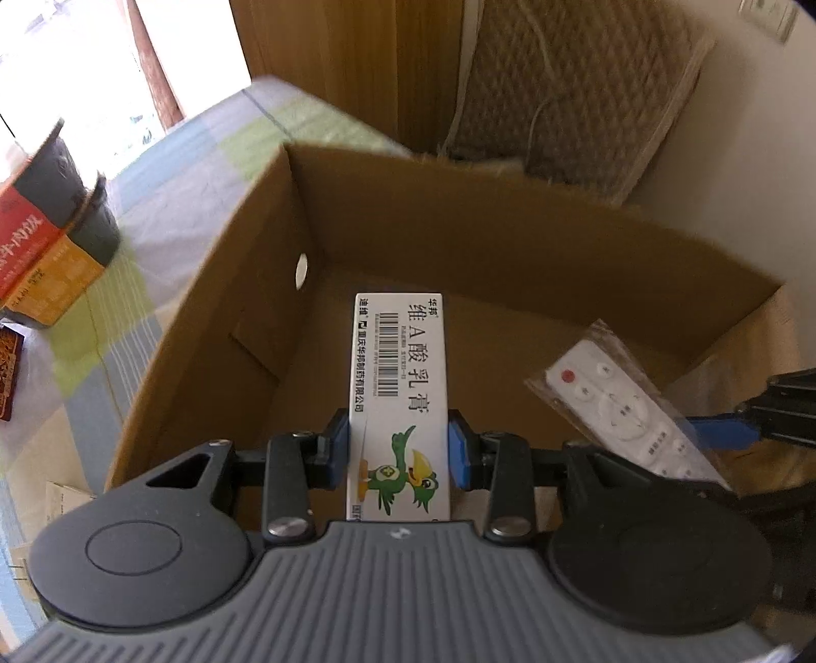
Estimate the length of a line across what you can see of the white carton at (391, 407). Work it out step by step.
True span ≈ 3.7 cm
Opposite edges: (349, 407), (448, 408)
Apparent span = √((448 - 349)² + (408 - 407)²) = 99 px
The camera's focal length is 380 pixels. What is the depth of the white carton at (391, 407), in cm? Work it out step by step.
Distance = focal length · true span / apparent span = 380 · 3.7 / 99 = 14.2 cm
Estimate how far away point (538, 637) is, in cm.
3.6
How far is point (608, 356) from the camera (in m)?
0.178
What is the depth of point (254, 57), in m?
0.434
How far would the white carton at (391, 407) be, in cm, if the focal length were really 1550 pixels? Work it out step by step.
Distance = focal length · true span / apparent span = 1550 · 3.7 / 99 = 57.9 cm
